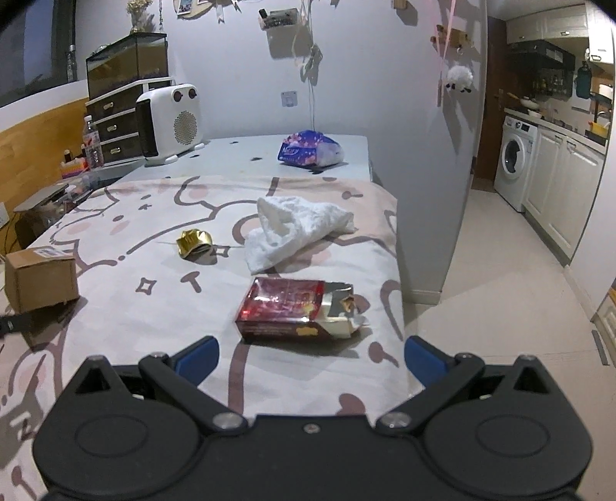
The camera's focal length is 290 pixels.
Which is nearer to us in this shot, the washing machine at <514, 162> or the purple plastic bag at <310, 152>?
The purple plastic bag.
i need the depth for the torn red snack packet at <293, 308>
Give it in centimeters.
Roughly 22.1 centimeters.
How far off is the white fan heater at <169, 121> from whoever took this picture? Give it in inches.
Roughly 27.3 inches.
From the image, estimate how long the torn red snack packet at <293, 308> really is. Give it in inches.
Roughly 3.7 inches.
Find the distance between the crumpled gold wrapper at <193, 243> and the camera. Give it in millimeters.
Roughly 314 millimeters.
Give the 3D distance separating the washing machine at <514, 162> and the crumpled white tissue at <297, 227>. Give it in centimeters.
Roughly 278.8 centimeters.
